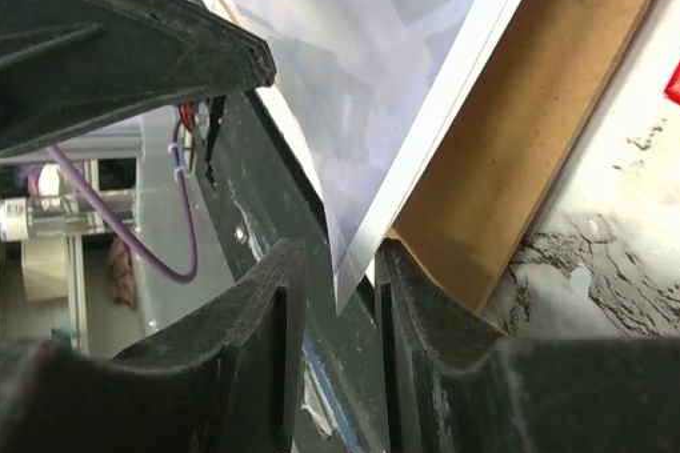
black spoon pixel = not found
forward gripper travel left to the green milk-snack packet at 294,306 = can't see any green milk-snack packet
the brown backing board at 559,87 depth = 0.114m
